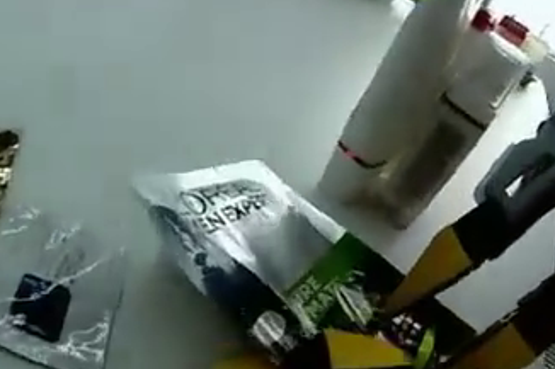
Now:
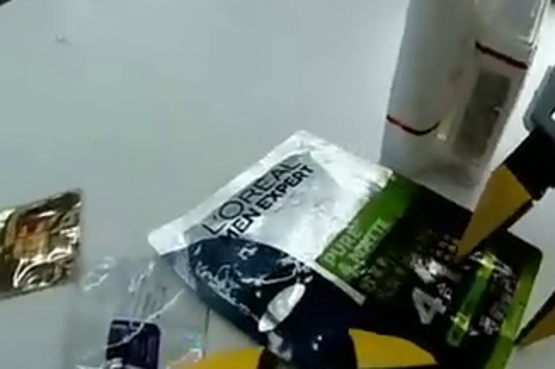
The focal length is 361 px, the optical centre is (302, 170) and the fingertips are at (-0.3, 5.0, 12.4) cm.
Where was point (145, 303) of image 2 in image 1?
[61, 264]
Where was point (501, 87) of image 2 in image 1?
[455, 141]
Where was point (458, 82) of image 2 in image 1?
[416, 127]
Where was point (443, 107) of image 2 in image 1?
[395, 148]
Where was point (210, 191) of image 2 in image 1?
[153, 173]
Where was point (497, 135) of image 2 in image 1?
[441, 183]
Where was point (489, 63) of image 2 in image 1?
[450, 117]
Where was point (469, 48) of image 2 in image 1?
[435, 98]
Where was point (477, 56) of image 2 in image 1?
[440, 108]
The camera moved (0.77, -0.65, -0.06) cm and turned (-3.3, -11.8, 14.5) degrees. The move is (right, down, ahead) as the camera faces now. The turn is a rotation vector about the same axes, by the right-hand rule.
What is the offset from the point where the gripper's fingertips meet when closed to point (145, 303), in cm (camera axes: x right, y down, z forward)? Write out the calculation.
In image 1: (61, 264)
Lens distortion: too large to triangulate
Estimated depth ≈ 13.4 cm
Right of the camera ≈ -6.6 cm
Down from the camera ≈ 5.6 cm
From the fingertips = (right, down, depth) − fingertips = (-6.6, 5.6, 13.4) − (-0.3, 5.0, 12.4) = (-6.3, 0.6, 1.0) cm
Is that point where the fingertips would close? no
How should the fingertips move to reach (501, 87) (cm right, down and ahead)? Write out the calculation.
In image 1: (455, 141)
Lens distortion: too large to triangulate
Estimated depth ≈ 14.8 cm
Right of the camera ≈ 9.4 cm
Down from the camera ≈ -3.9 cm
From the fingertips = (right, down, depth) − fingertips = (9.4, -3.9, 14.8) − (-0.3, 5.0, 12.4) = (9.7, -8.9, 2.4) cm
Is that point where the fingertips would close? no
